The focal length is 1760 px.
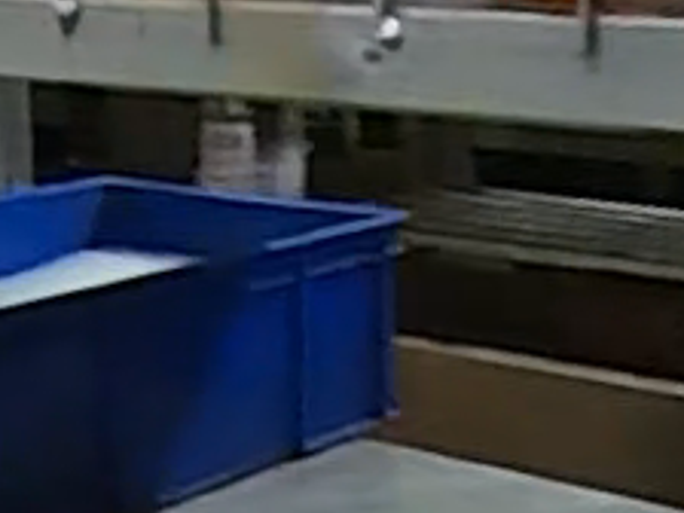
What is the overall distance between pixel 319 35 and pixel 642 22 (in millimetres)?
107

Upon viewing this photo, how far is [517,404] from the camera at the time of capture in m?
2.13

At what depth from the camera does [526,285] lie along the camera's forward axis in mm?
2104

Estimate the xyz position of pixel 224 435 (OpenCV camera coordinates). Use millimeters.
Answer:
(-83, 127, 1261)

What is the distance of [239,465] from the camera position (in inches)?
50.41

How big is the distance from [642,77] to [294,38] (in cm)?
12.0

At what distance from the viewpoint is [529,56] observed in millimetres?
454

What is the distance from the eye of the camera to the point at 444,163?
2.86 meters

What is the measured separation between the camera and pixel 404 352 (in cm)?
216.1

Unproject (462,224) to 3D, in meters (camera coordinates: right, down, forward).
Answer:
(0.163, -0.043, 2.367)

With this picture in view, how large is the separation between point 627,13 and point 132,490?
0.87 m

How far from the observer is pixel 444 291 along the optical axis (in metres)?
2.15

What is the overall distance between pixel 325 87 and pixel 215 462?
78.7cm

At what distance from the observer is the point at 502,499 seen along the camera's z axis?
125.6cm

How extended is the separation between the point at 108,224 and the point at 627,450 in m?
0.79

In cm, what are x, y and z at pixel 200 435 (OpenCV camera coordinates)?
(-10.0, 12.6, 125.5)

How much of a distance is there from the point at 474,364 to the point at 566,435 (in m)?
0.14

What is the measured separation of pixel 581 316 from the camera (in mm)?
2072
